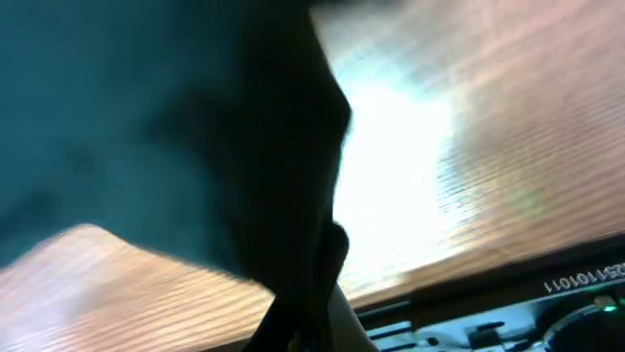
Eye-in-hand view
Which one is more distant from the lens: the point at <126, 125> or the point at <51, 255>?
The point at <51, 255>

The point at <568, 110> further away than the point at <376, 312>?
No

Is the point at <102, 127> nearer the camera than the point at <416, 285>, or is it the reverse?
The point at <102, 127>

